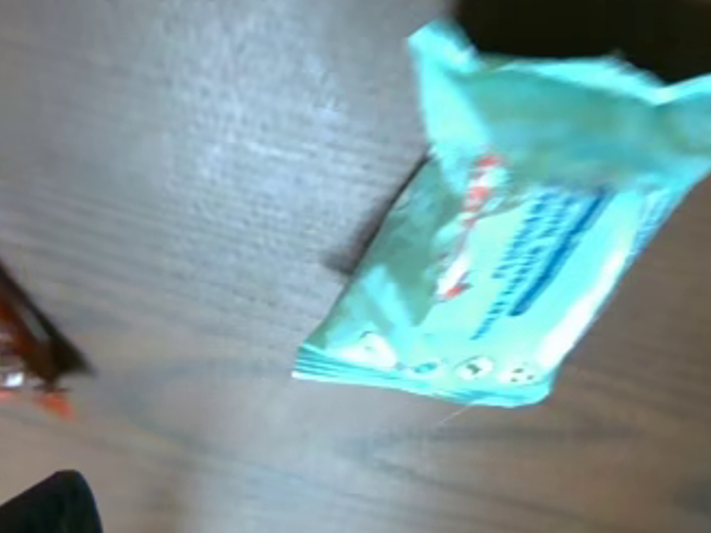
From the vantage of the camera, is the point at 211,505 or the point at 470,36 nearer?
the point at 470,36

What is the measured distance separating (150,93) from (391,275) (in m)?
0.081

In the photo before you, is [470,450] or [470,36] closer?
[470,36]

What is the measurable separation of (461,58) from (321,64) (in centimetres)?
5.0

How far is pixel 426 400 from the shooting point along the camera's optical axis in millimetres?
263

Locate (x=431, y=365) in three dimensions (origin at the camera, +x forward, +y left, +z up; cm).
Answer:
(20.3, -2.2, -2.8)

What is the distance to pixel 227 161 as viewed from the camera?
208 mm

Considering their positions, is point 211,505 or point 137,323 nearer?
point 137,323

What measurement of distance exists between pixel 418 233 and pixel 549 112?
54 mm

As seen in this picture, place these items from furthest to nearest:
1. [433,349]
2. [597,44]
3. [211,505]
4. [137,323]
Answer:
[211,505] → [137,323] → [433,349] → [597,44]

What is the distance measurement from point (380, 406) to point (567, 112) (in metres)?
0.151

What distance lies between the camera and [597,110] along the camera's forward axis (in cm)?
15.2

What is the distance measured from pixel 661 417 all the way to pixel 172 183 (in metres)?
0.188

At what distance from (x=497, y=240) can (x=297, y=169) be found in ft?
0.226

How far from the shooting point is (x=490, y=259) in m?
0.168

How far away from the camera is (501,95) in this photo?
14.8 cm

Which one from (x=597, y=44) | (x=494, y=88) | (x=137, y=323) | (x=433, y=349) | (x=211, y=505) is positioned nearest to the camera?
(x=494, y=88)

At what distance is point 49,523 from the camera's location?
89mm

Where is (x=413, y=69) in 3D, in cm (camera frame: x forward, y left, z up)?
(18.1, -1.5, 5.0)

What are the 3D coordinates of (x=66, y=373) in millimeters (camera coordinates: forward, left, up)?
(281, 107, -40)

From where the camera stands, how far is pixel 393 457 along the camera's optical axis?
0.943 ft

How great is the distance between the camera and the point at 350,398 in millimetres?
268

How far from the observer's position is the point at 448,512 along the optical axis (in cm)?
30.8
